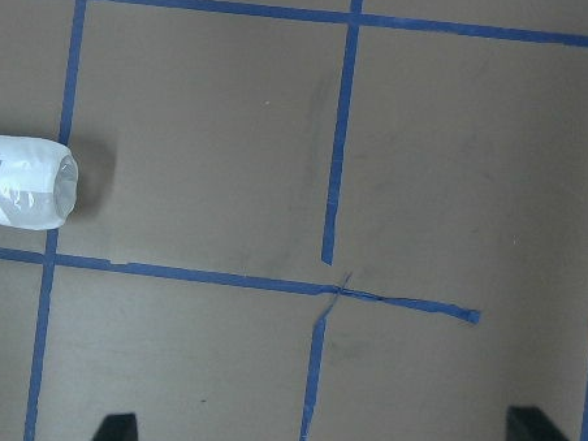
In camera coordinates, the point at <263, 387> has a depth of 533 millimeters.
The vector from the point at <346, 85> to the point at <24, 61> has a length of 287 millimeters.
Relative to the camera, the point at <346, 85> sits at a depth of 524 millimeters.
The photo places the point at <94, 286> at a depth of 532 millimeters.
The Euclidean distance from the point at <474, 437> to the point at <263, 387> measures 187 millimeters.
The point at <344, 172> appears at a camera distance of 527 millimeters.
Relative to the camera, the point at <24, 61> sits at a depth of 526 millimeters.
